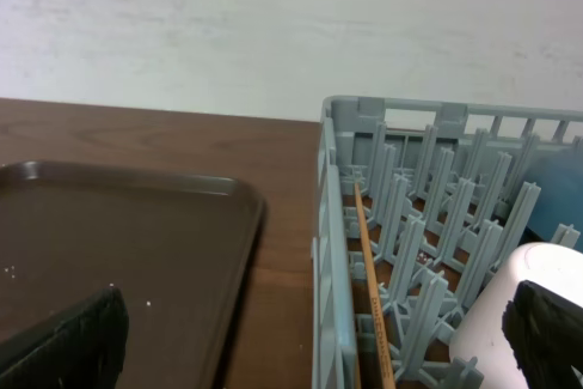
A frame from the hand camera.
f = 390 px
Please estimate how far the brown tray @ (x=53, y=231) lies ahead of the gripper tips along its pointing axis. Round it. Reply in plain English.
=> To be level with the brown tray, the gripper must still advance 23cm.
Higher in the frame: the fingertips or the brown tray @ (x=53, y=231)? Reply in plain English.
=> In the frame, the brown tray @ (x=53, y=231) appears higher than the fingertips.
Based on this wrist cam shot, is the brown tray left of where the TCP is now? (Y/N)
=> Y
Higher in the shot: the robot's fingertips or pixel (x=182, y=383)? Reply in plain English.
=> In the shot, the robot's fingertips appear higher than pixel (x=182, y=383).
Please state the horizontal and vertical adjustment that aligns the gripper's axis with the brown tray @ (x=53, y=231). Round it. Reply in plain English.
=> The sideways and vertical offset from the gripper's axis to the brown tray @ (x=53, y=231) is 24cm left and 12cm down.
